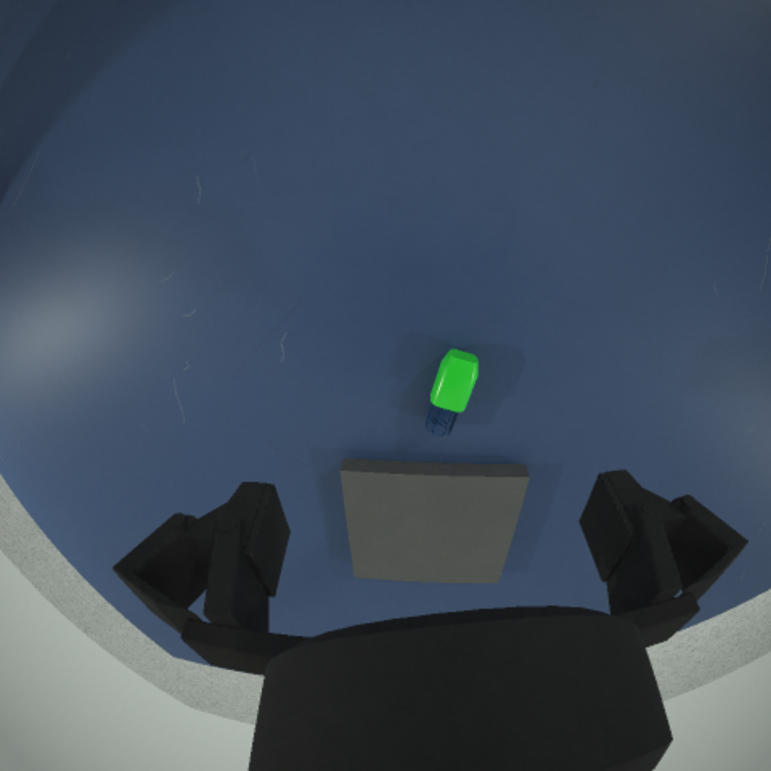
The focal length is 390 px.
1. How far to the side of the end effector does the plug lie?
Close to 1.0 centimetres to the right.
2. With respect to the gripper, is the spot at (591, 572) located on the left or on the right?
That's right.
3. After a 3 centimetres push forward along its pointing axis, is the end effector still shy of the plug?
yes
4. Robot: what's my move to the spot at (191, 334) in my own frame, on all axes?
The spot at (191, 334) is 11.5 centimetres to the left, 1.9 centimetres up and 8.6 centimetres forward.
5. Alignment to the spot at (196, 511), two components please: lateral and vertical.
Go 15.2 centimetres to the left and 11.1 centimetres down.
6. How far are the pincers' tips from the tile?
The tile is 10.0 centimetres away.
